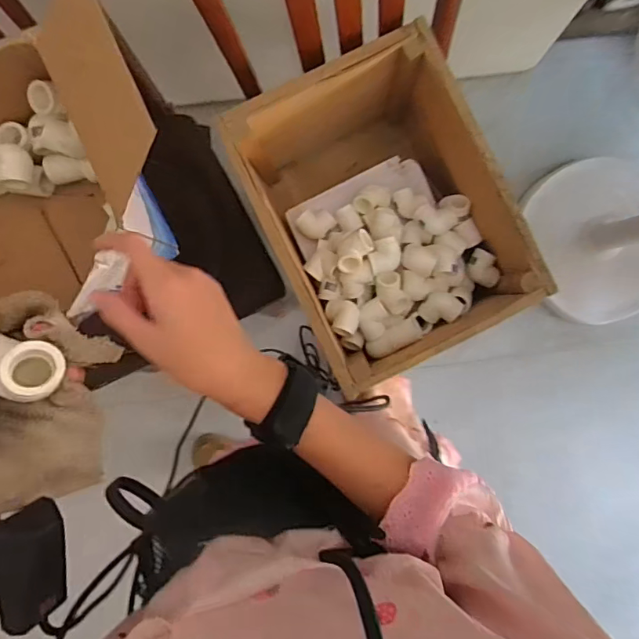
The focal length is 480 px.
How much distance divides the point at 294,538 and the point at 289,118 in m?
0.526

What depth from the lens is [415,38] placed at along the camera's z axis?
0.582m

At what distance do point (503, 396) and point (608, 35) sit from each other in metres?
1.043

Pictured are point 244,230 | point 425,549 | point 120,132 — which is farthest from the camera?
point 244,230

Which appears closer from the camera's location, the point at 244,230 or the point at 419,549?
the point at 419,549

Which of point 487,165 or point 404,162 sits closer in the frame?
point 487,165

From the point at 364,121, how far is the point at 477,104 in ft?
1.930

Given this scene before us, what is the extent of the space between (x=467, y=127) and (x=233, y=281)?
17.83 inches

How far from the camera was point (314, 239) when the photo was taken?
2.307 feet

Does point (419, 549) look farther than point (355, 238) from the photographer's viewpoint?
No

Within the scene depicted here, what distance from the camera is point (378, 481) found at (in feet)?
1.066

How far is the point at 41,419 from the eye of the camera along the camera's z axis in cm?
33.8

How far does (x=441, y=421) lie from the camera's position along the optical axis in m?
1.544

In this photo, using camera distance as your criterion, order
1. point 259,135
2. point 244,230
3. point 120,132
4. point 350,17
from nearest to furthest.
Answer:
point 120,132 < point 350,17 < point 259,135 < point 244,230

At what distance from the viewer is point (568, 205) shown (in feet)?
4.295

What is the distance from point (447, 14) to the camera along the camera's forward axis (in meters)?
0.610

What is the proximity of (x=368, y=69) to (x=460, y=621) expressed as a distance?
60.9 cm

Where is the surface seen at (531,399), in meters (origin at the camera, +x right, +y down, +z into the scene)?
(0.597, 0.221, 1.314)

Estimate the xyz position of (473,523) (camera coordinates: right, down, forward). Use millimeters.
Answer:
(100, 129, 311)

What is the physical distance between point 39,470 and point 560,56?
64.87 inches

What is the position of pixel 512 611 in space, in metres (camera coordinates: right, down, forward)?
(0.095, 0.141, 0.239)

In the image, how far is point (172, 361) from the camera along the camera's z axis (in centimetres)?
30.7

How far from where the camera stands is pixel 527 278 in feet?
1.965
